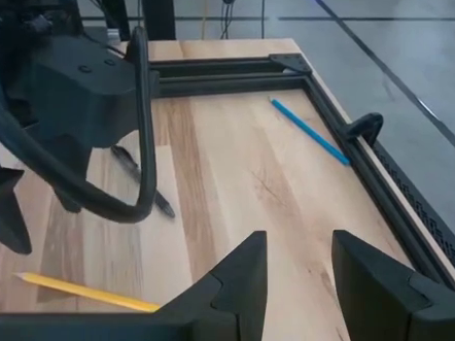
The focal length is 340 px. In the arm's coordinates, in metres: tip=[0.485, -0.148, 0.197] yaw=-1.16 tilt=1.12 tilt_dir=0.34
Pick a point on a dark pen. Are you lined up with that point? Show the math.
Dark pen: pixel (120, 155)
Spot straight below the gripper: below the picture
Offset right in the picture ≈ -0.158 m
Offset up in the picture ≈ 0.240 m
Picture right, in the arm's axes = (cos(yaw), sin(yaw)) = (cos(-1.16), sin(-1.16)) = (0.399, -0.917)
Picture up, in the arm's axes = (-sin(yaw), cos(yaw)) = (0.917, 0.399)
Move = offset right × picture right + offset up × picture up = -0.158 × (0.399, -0.917) + 0.240 × (0.917, 0.399) = (0.157, 0.241) m
New position = tip + move = (0.485, -0.148) + (0.157, 0.241) = (0.642, 0.093) m
Length of the move = √(0.157² + 0.241²) = 0.288 m
Lined up (within 0.02 m)? 0.288 ≥ 0.02, so no
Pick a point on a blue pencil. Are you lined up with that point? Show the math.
Blue pencil: pixel (336, 152)
Spot straight below the gripper: below the picture
Offset right in the picture ≈ 0.114 m
Offset up in the picture ≈ 0.282 m
Picture right, in the arm's axes = (cos(yaw), sin(yaw)) = (cos(-1.16), sin(-1.16)) = (0.399, -0.917)
Picture up, in the arm's axes = (-sin(yaw), cos(yaw)) = (0.917, 0.399)
Move = offset right × picture right + offset up × picture up = 0.114 × (0.399, -0.917) + 0.282 × (0.917, 0.399) = (0.304, 0.008) m
New position = tip + move = (0.485, -0.148) + (0.304, 0.008) = (0.789, -0.140) m
Length of the move = √(0.304² + 0.008²) = 0.304 m
Lined up (within 0.02 m)? 0.304 ≥ 0.02, so no
